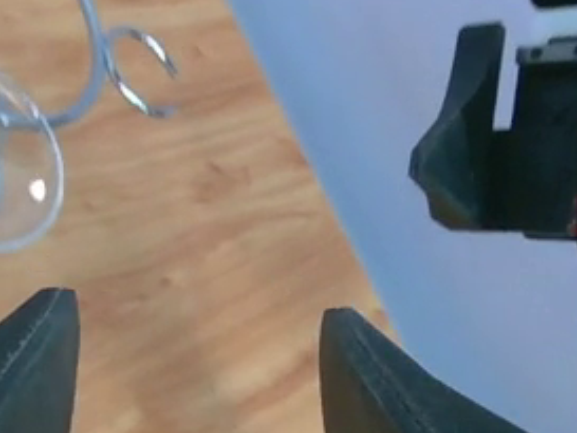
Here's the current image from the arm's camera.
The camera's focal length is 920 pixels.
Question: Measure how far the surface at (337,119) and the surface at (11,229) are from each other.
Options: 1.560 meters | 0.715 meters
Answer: 0.715 meters

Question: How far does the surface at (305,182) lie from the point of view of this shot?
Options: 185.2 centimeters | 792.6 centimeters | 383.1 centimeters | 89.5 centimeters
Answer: 89.5 centimeters

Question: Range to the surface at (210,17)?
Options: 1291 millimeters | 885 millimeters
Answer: 885 millimeters

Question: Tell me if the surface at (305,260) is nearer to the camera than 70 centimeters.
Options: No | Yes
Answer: No

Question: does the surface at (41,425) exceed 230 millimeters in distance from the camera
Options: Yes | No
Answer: No

